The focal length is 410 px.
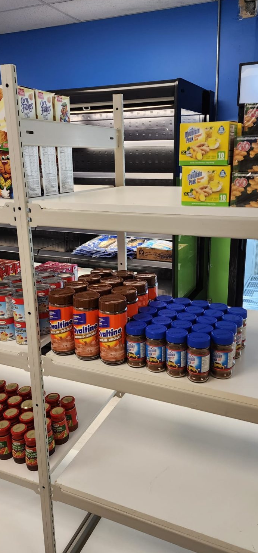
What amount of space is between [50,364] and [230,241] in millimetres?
2863

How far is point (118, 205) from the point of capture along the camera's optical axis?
1.18 metres

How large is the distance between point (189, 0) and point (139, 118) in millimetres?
1054

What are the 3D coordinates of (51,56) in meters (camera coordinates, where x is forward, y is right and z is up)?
(4.41, -0.84, 2.39)

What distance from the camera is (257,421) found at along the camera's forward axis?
1.14m

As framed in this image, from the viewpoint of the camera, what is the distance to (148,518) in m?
1.34

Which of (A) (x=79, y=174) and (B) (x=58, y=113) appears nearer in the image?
(B) (x=58, y=113)

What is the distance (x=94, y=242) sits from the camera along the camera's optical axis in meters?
3.82

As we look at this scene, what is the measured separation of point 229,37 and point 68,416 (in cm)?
348

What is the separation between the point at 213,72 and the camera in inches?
147

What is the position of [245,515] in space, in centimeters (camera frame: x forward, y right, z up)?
(132, 38, -78)

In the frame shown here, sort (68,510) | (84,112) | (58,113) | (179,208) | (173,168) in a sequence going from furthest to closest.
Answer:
(84,112) > (173,168) > (68,510) > (58,113) > (179,208)

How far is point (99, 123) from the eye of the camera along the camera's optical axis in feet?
13.2

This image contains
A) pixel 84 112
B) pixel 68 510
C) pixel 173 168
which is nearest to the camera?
pixel 68 510

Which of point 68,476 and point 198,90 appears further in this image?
point 198,90

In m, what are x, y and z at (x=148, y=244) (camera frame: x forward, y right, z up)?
(3.64, 0.18, 0.29)

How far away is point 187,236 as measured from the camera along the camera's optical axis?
11.9 ft

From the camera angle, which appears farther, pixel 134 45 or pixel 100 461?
pixel 134 45

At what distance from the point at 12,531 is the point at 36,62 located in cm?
445

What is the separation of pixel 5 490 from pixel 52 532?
63cm

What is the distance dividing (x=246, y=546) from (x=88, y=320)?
2.76 ft

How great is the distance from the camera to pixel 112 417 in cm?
189

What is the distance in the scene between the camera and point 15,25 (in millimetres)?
4253
